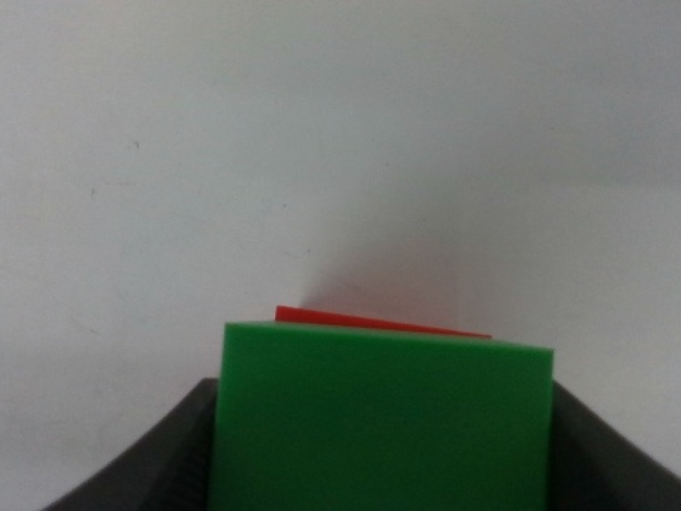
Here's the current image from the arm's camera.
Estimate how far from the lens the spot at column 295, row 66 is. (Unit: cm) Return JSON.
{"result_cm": 20.3}
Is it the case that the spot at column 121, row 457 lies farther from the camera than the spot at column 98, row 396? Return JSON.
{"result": false}
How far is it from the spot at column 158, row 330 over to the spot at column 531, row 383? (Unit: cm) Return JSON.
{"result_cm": 12.5}
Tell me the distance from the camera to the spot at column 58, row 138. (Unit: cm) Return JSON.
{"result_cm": 19.8}
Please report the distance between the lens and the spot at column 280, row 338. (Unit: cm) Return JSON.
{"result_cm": 9.3}
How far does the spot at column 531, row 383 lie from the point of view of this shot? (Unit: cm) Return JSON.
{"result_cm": 9.5}
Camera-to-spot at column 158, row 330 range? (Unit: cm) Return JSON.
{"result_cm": 18.9}
